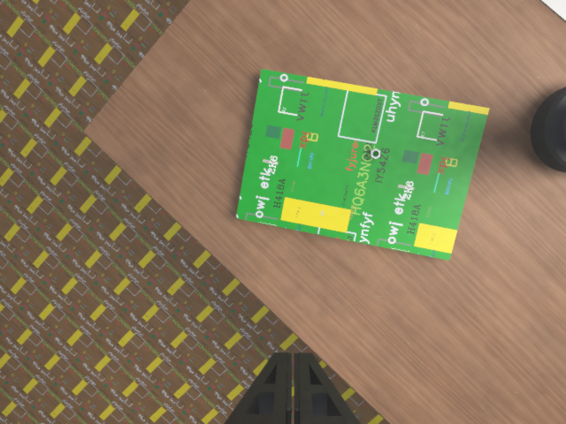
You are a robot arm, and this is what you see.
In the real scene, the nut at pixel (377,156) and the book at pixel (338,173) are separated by 43 millimetres, point to point.
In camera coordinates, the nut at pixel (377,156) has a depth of 322 millimetres.
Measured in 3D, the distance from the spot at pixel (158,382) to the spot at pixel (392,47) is 1479 millimetres.
